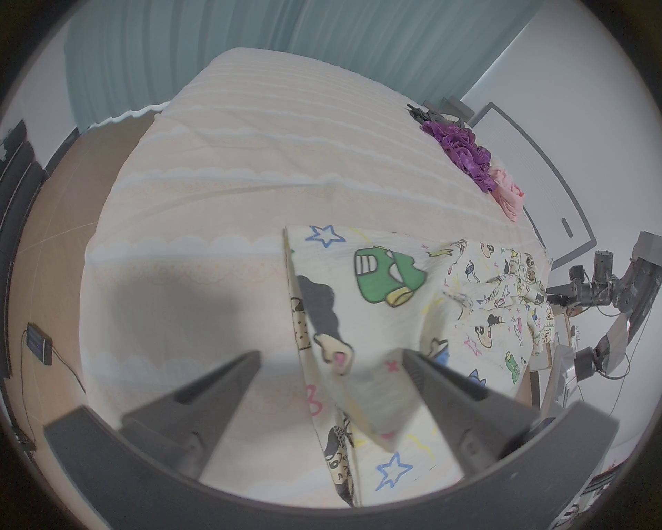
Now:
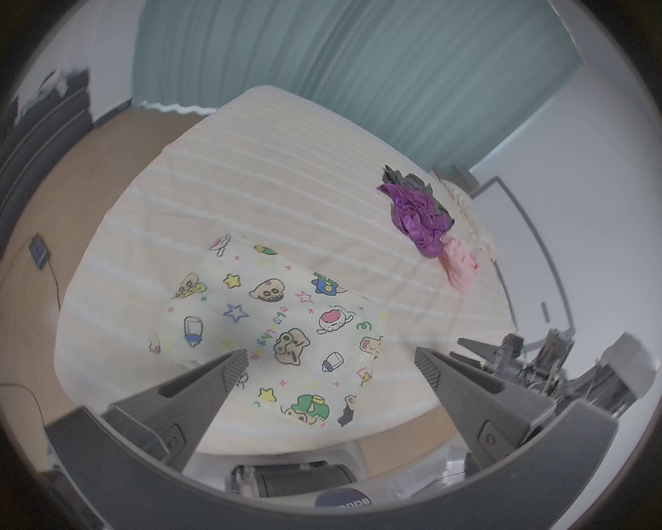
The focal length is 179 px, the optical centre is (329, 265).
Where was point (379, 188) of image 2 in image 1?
[421, 128]
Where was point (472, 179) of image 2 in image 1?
[466, 109]
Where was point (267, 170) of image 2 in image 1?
[328, 113]
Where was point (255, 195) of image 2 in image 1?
[346, 143]
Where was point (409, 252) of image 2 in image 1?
[477, 190]
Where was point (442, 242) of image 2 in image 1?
[491, 175]
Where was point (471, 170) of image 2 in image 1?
[462, 100]
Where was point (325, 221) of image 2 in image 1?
[422, 167]
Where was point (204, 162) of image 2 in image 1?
[240, 111]
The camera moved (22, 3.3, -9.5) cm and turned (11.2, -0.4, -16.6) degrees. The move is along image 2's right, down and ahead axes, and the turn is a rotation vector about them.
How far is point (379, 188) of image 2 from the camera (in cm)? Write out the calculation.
Same point in image 1: (421, 128)
Lens distortion: too large to triangulate
Depth ≈ 61.2 cm
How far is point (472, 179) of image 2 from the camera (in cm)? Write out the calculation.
Same point in image 1: (466, 109)
Lens distortion: too large to triangulate
Depth ≈ 141.2 cm
